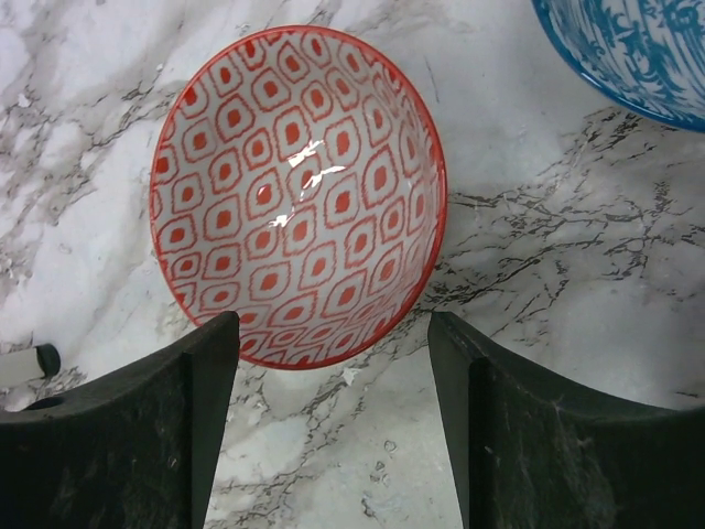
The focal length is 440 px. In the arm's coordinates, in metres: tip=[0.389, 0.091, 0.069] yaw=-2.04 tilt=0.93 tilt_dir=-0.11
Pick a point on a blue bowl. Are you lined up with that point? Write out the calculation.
Blue bowl: pixel (637, 50)
Spot straight below the gripper: (353, 313)
Gap right in the image ~ 0.094 m
Gap up in the image ~ 0.089 m
Image right, in the arm's axes = (cos(yaw), sin(yaw)) = (cos(-2.04), sin(-2.04)) = (-0.452, -0.892)
Image up, in the arm's axes = (-sin(yaw), cos(yaw)) = (0.892, -0.452)
Move = gap right * image right + gap up * image up = 0.094 * (-0.452, -0.892) + 0.089 * (0.892, -0.452) = (0.037, -0.124) m
Goal = tip + move = (0.389, 0.091) + (0.037, -0.124) = (0.426, -0.033) m
Distance to move = sqrt(0.037**2 + (-0.124)**2) = 0.129 m
Lined up (within 0.02 m)? 0.129 >= 0.02, so no
